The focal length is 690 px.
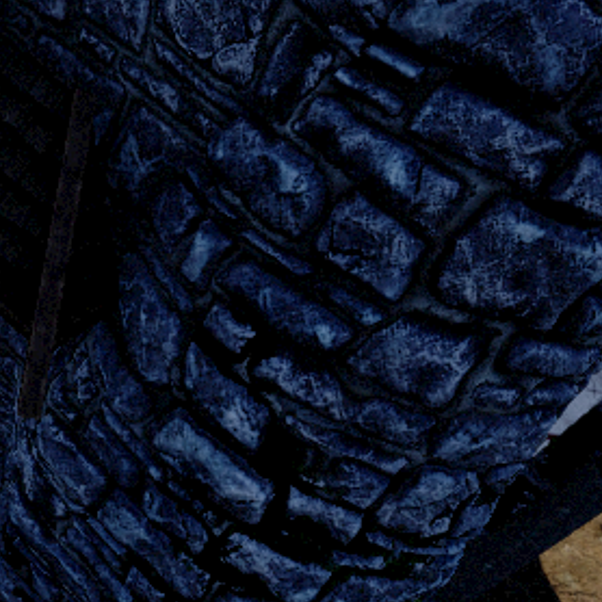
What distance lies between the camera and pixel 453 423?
4308 millimetres

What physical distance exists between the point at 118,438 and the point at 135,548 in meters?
0.88

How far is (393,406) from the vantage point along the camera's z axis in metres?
4.25

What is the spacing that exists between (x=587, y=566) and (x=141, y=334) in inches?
455

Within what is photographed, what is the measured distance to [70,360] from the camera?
219 inches

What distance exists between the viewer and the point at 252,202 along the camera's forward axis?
410 cm

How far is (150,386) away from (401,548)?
6.58ft

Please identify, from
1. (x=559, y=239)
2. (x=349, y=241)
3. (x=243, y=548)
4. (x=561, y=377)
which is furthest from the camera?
(x=243, y=548)

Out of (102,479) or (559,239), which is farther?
(102,479)

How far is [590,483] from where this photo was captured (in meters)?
7.76

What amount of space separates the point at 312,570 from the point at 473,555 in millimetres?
4701

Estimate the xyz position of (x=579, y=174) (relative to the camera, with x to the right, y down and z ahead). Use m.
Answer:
(1.22, -0.58, 3.41)

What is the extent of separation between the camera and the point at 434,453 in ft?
14.4

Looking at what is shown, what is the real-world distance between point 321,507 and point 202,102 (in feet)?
8.89

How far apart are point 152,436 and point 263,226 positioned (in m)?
1.79

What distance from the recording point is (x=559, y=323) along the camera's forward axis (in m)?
4.05

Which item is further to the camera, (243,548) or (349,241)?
(243,548)

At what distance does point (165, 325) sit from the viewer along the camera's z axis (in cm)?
463

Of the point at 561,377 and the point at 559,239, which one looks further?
the point at 561,377

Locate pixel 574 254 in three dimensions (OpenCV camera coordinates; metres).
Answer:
(1.27, -0.23, 3.63)

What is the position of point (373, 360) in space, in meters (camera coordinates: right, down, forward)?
(0.37, 0.33, 4.07)

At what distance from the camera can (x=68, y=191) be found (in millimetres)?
4378

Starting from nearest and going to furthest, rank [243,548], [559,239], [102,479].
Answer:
1. [559,239]
2. [243,548]
3. [102,479]
